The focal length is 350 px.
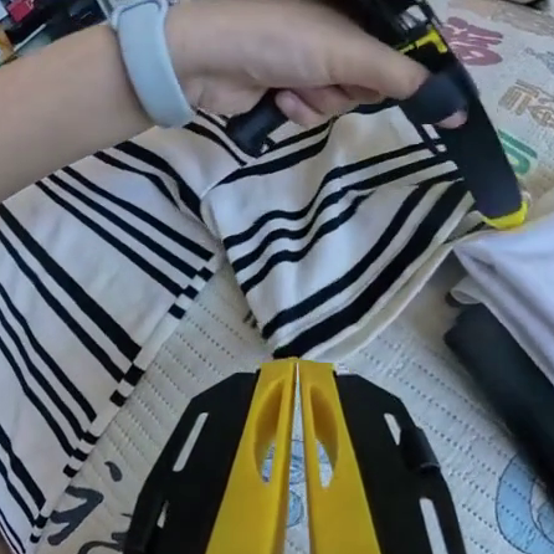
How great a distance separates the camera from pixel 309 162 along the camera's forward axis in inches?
11.33

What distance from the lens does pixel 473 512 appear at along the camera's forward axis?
15.6cm

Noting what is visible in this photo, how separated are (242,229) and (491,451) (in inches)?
9.32

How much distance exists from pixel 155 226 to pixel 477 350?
10.57 inches

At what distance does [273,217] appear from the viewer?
27.5cm

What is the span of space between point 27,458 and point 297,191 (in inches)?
12.80

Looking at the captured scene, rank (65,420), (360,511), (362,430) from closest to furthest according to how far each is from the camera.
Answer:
(360,511) < (362,430) < (65,420)

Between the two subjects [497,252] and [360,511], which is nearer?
[360,511]

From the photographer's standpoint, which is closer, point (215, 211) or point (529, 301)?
point (529, 301)

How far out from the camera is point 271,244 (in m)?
0.26

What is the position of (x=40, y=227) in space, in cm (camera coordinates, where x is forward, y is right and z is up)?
(34.8, -26.1, 6.9)

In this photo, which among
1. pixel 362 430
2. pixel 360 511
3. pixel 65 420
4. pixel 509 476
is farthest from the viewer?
pixel 65 420

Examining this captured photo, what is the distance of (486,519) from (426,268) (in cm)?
16.8

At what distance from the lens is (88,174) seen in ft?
1.19

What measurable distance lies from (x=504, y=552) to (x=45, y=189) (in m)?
0.56

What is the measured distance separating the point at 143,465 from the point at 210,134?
0.30 m

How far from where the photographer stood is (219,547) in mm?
52

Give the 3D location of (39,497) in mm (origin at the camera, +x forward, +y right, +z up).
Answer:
(218, -212, -171)

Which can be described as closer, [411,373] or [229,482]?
[229,482]

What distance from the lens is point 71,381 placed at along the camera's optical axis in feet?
0.84

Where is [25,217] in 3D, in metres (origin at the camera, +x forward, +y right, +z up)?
(0.365, -0.297, 0.088)

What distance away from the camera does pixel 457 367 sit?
0.20 m

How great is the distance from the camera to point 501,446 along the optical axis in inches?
6.73
